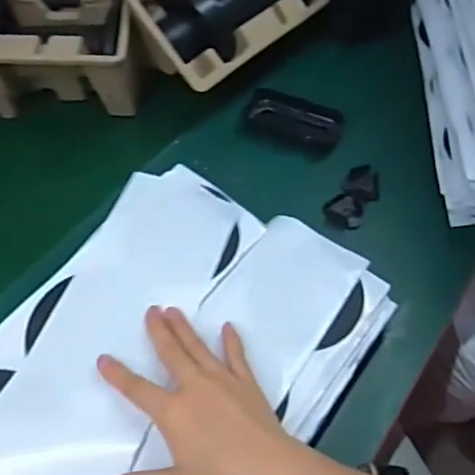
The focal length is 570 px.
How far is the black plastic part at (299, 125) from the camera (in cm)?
64.9
